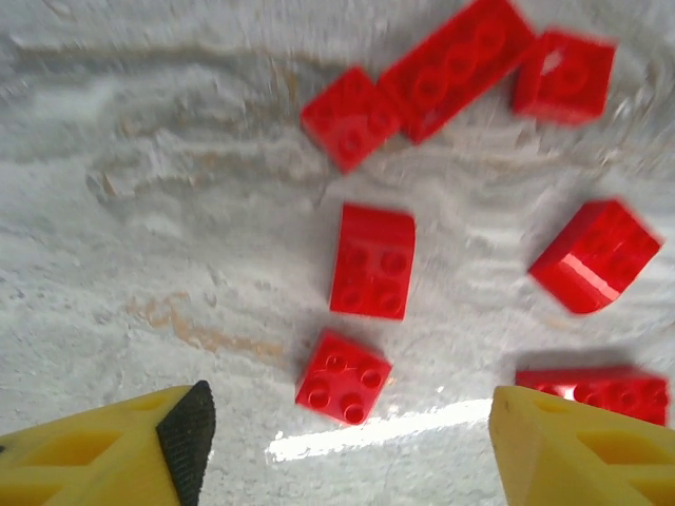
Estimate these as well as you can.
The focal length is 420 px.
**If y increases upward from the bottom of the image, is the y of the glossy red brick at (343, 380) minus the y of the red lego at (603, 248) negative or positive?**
negative

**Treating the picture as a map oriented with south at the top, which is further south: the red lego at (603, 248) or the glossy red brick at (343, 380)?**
the red lego

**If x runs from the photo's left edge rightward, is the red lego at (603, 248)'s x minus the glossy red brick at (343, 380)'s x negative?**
no

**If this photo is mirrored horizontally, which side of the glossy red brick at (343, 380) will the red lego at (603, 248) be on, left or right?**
left

